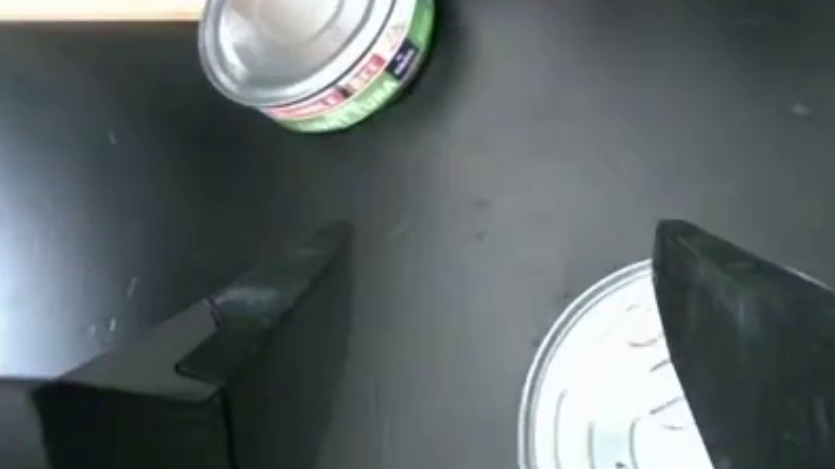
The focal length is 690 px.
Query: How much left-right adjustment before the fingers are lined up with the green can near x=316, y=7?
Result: 52 mm left
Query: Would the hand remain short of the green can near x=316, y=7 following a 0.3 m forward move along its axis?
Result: No
